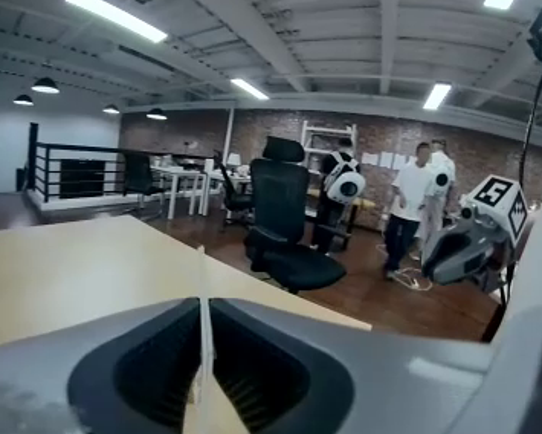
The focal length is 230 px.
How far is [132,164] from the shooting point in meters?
2.634

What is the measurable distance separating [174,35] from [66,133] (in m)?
3.315

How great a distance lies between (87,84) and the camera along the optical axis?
11.625ft

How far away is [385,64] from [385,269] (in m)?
2.540

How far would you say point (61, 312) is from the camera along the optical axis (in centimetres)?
31.3

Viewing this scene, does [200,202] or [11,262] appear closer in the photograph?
[11,262]

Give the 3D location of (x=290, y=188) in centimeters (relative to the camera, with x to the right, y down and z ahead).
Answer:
(13.8, -19.0, 161.7)

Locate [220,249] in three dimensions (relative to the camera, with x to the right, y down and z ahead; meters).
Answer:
(-0.546, 0.376, 2.565)

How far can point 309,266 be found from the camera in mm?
1397

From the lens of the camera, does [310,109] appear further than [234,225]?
Yes

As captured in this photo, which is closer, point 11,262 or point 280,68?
point 11,262

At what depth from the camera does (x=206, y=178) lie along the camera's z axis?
11.456ft

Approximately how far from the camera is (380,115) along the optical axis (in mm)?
4053

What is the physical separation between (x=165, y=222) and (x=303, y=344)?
3215 mm

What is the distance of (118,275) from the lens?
0.489 meters

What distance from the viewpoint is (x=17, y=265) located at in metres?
0.352

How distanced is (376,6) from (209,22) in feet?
6.616
